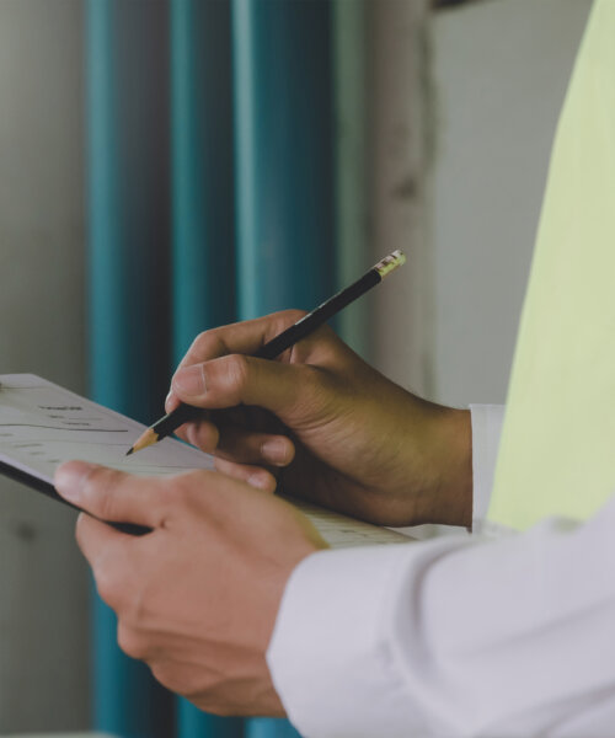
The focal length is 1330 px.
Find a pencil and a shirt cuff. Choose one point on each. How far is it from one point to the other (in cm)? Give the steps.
Pencil: pixel (282, 342), depth ≈ 66.8 cm
Shirt cuff: pixel (485, 458), depth ≈ 69.0 cm
Offset in the image plane ≈ 12.1 cm
Depth offset = 69.0 − 66.8 = 2.2 cm
Total distance = √(offset in the image plane² + depth offset²) = √(12.1² + 2.2²) = 12.3 cm
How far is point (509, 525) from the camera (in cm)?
50.4
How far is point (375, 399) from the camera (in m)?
0.681
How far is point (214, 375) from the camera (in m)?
0.623
